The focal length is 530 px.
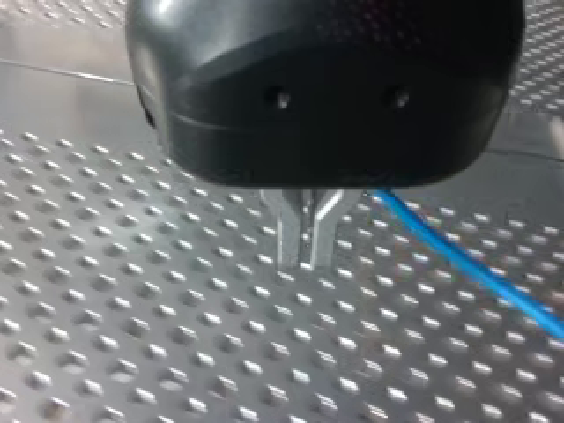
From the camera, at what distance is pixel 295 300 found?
0.249 m

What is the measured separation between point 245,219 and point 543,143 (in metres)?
0.226

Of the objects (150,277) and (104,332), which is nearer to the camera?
(104,332)

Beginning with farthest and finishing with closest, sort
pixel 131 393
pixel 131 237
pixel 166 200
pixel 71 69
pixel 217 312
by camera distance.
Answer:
1. pixel 71 69
2. pixel 166 200
3. pixel 131 237
4. pixel 217 312
5. pixel 131 393

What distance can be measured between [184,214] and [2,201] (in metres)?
0.090

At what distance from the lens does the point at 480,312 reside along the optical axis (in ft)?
0.854

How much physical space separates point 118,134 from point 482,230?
21.6cm

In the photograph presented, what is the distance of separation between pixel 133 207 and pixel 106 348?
0.083 metres

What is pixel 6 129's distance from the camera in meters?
0.303

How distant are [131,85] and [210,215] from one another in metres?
0.129

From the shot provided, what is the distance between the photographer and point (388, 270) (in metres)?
0.271

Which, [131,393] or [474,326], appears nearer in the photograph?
[131,393]

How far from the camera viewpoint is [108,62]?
0.368 metres

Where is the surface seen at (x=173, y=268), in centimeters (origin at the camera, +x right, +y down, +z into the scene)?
(-5.1, 2.7, 25.1)

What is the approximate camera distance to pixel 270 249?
269mm

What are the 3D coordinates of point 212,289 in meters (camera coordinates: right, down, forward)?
(-0.032, 0.036, 0.246)

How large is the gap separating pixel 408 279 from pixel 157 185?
0.141 metres

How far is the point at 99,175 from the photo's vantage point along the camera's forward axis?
11.37 inches

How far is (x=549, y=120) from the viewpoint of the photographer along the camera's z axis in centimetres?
40.0

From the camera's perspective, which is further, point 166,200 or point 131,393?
point 166,200

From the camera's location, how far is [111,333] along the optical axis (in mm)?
222

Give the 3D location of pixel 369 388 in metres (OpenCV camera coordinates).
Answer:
(0.036, 0.074, 0.222)

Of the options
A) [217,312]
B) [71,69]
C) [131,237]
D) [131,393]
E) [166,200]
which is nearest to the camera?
[131,393]
